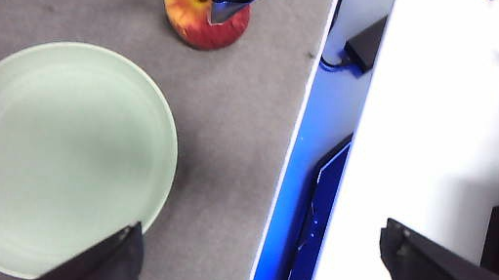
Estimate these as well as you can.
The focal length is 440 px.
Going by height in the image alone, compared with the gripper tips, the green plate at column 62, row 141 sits higher.
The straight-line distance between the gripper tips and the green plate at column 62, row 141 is 31 cm.
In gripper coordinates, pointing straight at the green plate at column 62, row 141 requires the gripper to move down.
